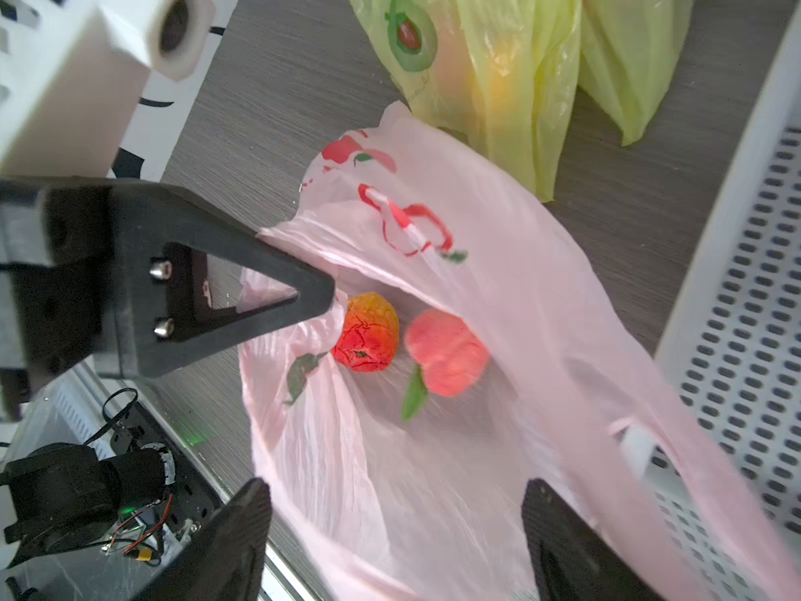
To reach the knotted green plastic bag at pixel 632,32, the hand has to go right.
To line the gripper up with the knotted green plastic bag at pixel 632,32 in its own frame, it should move 14.7 centimetres right and 13.8 centimetres up.
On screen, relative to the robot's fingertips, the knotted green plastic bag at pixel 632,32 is higher.
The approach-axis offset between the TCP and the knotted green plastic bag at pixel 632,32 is 21.0 centimetres.
